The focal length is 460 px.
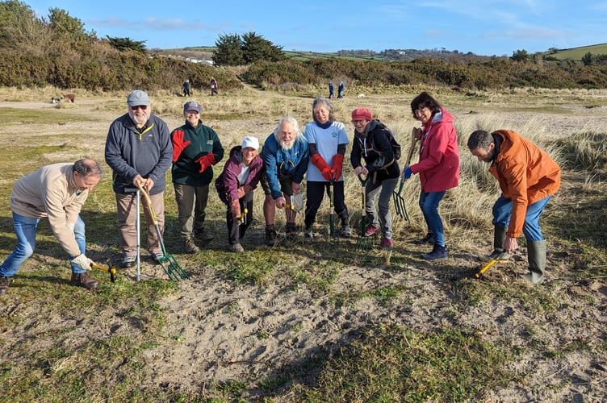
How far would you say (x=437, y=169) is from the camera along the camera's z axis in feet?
15.5

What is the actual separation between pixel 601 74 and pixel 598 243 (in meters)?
41.6

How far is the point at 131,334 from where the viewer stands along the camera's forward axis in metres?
3.70

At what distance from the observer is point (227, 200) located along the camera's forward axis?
523cm

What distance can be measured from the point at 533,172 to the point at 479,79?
35426 millimetres

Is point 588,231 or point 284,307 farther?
point 588,231

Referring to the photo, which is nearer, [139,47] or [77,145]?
[77,145]

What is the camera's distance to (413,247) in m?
5.35

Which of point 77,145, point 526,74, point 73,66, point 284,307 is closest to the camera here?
point 284,307

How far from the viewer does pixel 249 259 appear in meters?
5.16

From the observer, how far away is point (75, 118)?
17.4 metres

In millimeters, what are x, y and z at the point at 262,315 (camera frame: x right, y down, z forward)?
(-355, 996, 3982)

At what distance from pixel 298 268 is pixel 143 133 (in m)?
2.10

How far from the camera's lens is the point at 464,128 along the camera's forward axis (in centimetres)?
1049

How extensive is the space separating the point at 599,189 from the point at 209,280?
6100 mm

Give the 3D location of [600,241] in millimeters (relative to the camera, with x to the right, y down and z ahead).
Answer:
(3458, 464, 5309)

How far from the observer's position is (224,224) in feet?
21.0

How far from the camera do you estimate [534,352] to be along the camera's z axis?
11.0 feet

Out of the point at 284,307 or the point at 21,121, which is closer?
the point at 284,307

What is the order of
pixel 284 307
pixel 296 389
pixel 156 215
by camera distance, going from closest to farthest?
pixel 296 389
pixel 284 307
pixel 156 215

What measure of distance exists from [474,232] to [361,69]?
115 feet

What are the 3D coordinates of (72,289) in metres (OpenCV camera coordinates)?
(-2.26, 0.86, 4.46)

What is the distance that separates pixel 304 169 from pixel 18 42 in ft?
123
